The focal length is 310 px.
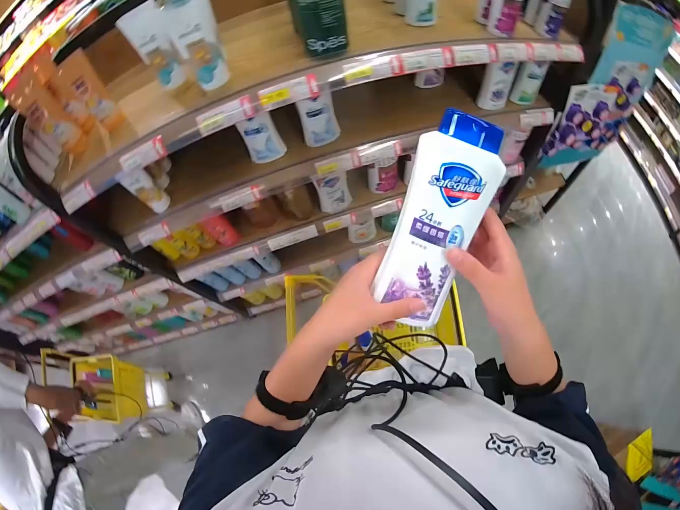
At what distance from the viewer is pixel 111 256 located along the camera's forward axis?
2.180 ft

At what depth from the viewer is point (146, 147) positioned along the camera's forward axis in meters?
0.436

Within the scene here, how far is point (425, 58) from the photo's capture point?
436 mm

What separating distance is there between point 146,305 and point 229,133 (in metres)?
0.873

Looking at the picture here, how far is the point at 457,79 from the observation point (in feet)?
2.166

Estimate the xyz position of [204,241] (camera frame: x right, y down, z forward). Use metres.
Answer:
(-0.390, -0.039, 0.842)

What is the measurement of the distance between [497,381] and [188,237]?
2.558 ft

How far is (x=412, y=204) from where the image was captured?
0.257 metres

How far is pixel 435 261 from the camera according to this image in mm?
266

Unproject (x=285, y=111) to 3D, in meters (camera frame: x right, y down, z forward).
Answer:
(-0.121, -0.316, 0.636)

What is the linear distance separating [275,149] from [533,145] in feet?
2.440

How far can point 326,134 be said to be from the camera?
626 millimetres

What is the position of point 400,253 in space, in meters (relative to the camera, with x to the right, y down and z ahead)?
(0.054, -0.001, 0.277)

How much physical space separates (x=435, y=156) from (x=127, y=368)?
4.716 feet

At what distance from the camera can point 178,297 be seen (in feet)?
3.724

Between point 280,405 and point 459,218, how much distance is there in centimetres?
27.9

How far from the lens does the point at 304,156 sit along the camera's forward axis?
646mm
